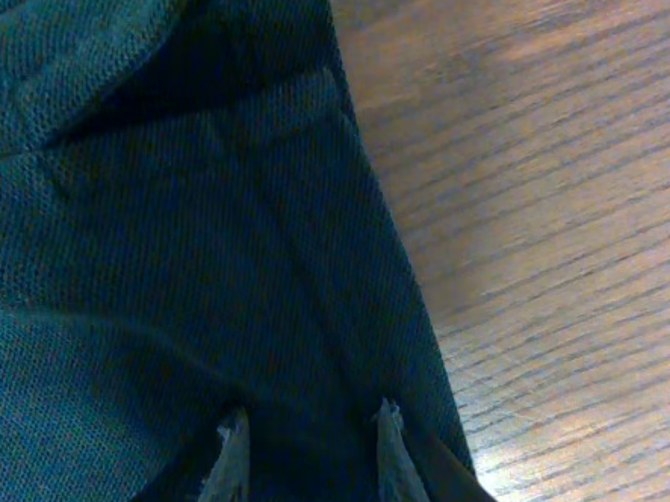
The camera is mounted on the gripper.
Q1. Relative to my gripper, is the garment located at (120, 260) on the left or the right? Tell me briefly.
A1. Left.

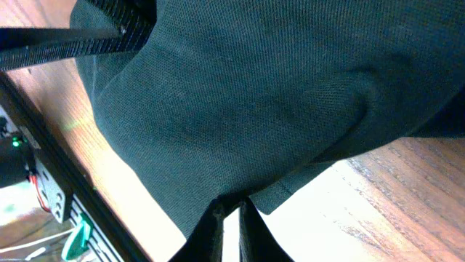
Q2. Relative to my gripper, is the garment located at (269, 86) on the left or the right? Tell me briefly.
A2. Right.

